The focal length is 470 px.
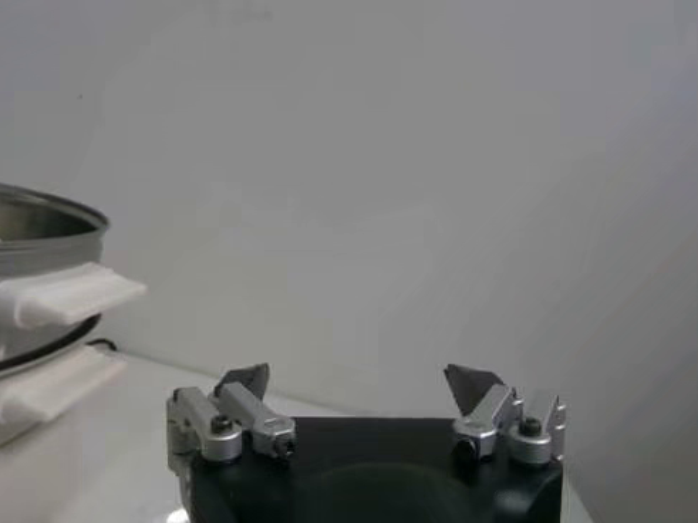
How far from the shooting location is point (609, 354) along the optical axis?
54.9 cm

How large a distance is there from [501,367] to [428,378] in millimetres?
89

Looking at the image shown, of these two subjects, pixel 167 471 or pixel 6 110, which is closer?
pixel 167 471

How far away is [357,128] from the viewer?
55.5 centimetres

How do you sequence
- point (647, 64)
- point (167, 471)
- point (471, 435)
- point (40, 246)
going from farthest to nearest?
point (647, 64) → point (167, 471) → point (40, 246) → point (471, 435)

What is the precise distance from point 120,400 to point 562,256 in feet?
1.743

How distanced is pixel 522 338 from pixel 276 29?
1.552ft

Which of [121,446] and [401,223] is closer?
[121,446]

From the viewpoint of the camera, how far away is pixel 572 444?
0.572 metres

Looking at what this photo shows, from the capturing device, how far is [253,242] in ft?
1.938

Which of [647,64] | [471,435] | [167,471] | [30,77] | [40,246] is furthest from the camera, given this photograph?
[30,77]

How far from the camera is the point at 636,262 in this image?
0.530 m

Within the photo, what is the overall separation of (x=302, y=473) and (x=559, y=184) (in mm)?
492

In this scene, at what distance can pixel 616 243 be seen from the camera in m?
0.530

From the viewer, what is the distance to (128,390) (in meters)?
0.546

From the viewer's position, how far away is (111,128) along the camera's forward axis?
593mm

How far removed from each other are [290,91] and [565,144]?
322 mm

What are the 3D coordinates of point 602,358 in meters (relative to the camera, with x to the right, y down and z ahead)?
(0.297, 0.114, 0.551)

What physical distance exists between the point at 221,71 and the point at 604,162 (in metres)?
0.460

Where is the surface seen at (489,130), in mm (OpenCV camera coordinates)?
(159, -149, 532)

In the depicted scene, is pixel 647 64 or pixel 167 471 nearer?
pixel 167 471

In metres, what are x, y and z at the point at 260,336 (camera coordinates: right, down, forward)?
(-0.116, 0.098, 0.607)

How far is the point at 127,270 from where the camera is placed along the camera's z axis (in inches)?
24.37
